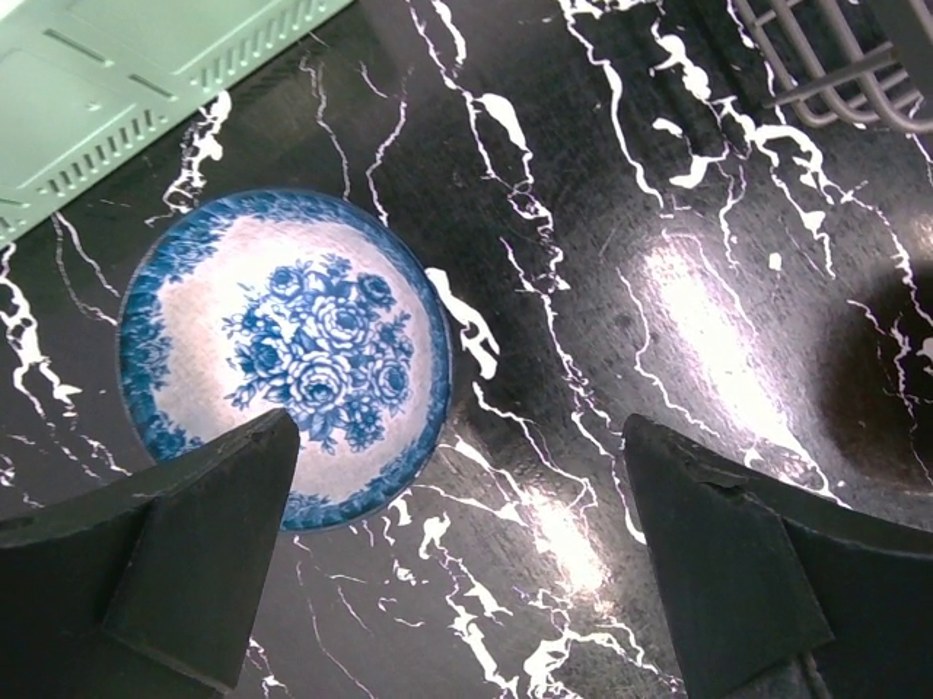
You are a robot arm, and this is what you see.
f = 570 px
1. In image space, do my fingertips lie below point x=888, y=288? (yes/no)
Yes
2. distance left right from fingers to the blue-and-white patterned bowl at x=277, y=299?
Left by 0.075 m
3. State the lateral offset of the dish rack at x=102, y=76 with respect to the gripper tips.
Left by 0.125 m
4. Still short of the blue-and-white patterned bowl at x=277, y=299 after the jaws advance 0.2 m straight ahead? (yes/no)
No
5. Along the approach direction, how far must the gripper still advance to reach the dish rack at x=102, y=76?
0.116 m
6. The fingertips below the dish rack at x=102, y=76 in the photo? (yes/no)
Yes
